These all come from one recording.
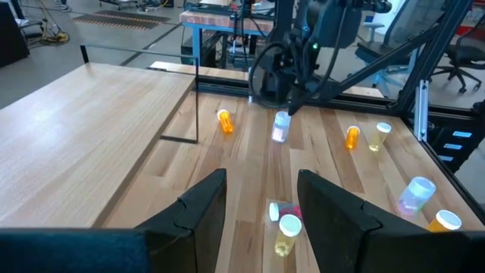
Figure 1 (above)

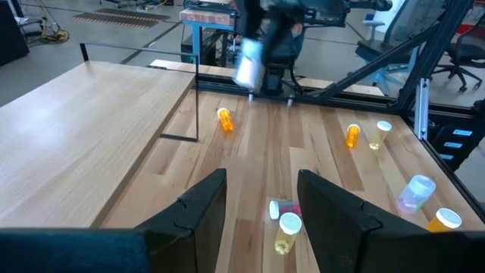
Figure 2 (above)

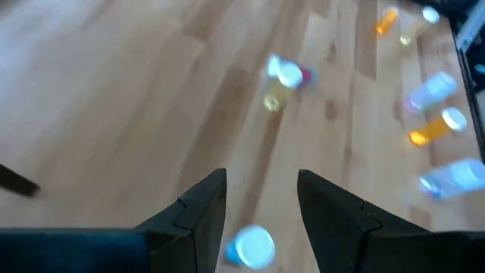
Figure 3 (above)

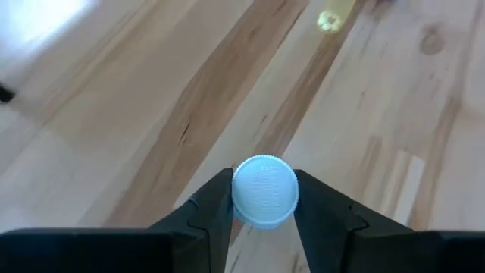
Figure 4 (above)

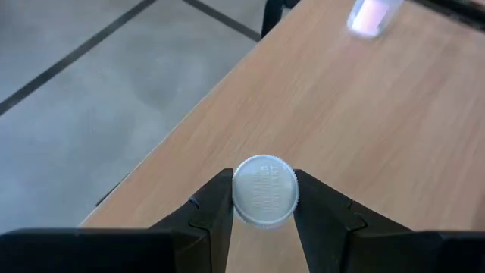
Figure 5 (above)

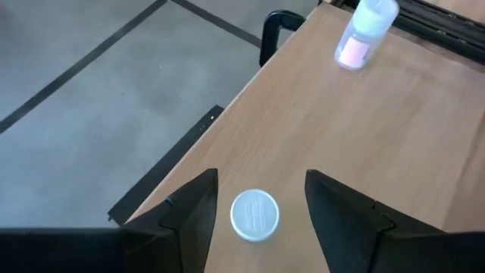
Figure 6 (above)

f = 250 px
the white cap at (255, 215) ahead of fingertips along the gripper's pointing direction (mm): 15
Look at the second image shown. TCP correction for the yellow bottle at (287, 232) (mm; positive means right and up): (+42, -152)
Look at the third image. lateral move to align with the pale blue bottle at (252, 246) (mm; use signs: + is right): -4
